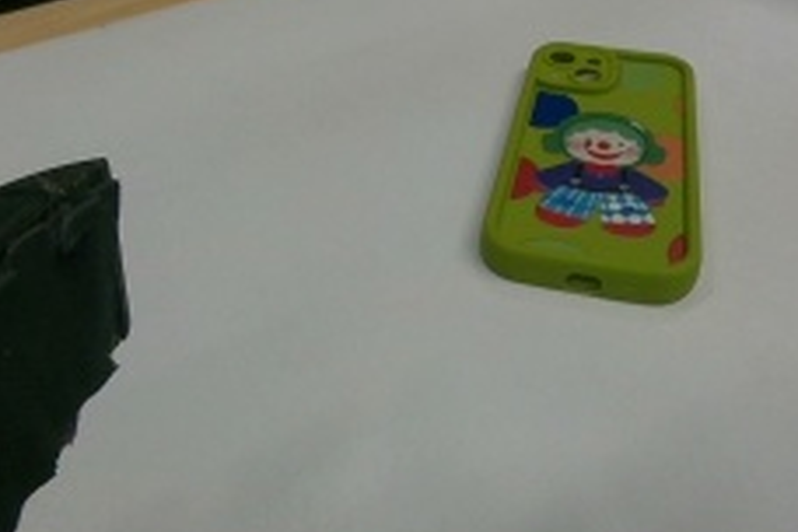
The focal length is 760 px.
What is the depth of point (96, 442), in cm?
21.7
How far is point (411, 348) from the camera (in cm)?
24.2
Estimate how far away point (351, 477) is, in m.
0.207
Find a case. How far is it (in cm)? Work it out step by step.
Location: (593, 201)
Edge pixels: (506, 153), (699, 188)
Size in the image = √((699 - 506)² + (188 - 153)²) = 196 px
Real size ≈ 7.4 cm
Depth = focal length × real size / size in the image = 760 × 7.4 / 196 = 28.7 cm
